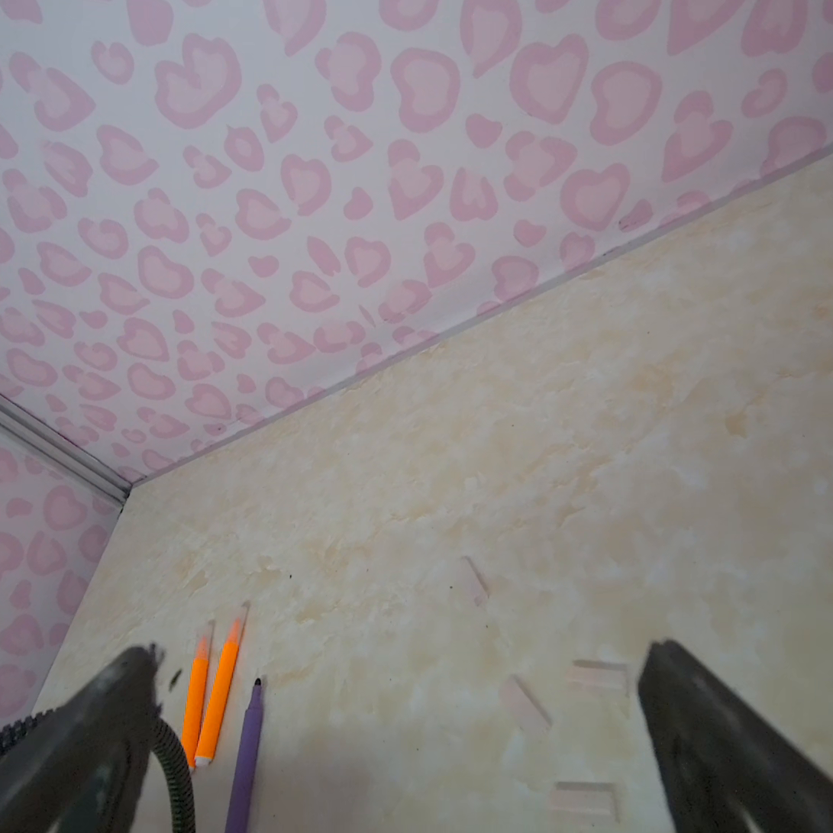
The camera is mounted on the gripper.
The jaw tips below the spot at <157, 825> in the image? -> no
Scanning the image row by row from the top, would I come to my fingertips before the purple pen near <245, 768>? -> yes
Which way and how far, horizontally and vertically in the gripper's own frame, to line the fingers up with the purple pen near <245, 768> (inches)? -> 4.9 left; 14.9 down
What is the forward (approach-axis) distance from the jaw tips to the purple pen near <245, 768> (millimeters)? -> 187
